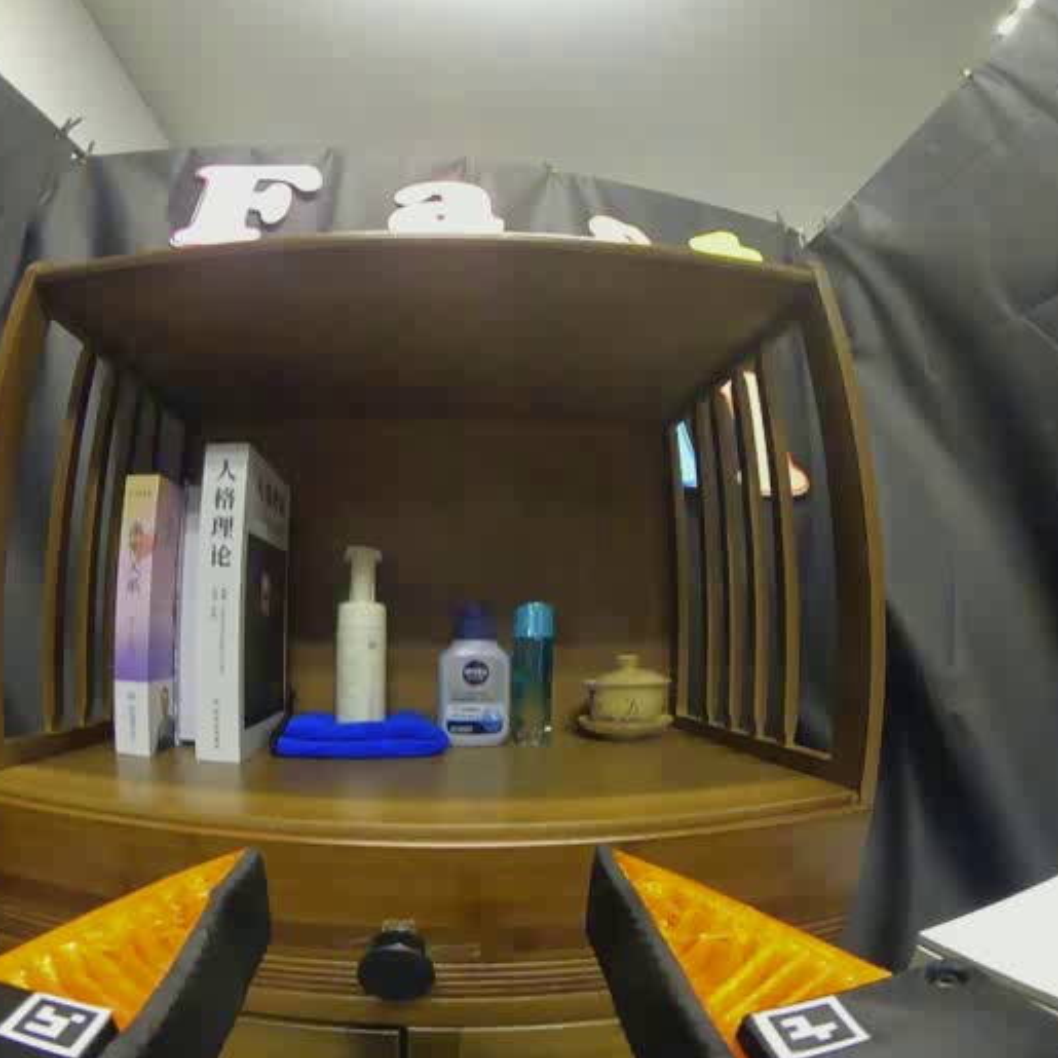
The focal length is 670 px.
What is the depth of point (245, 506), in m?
0.48
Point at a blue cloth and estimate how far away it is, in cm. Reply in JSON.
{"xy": [362, 732], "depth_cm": 50.6}
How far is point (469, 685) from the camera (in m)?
0.56
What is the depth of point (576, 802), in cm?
37.3
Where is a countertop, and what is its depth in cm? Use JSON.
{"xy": [555, 785], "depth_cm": 41.2}
